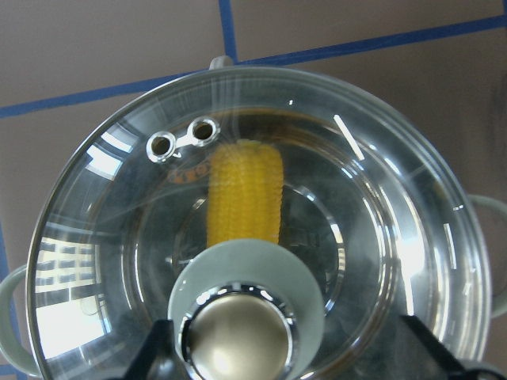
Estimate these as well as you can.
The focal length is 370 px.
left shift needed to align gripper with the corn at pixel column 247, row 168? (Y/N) Y
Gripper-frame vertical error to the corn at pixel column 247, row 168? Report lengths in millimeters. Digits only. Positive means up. 66
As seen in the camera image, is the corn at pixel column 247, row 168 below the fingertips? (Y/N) N
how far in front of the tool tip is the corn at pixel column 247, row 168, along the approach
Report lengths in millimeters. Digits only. 72
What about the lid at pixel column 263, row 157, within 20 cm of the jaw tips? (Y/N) Y
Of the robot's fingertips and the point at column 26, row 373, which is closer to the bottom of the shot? the point at column 26, row 373
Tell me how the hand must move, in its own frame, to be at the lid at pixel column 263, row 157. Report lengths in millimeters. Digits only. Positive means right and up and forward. [-7, 72, 75]
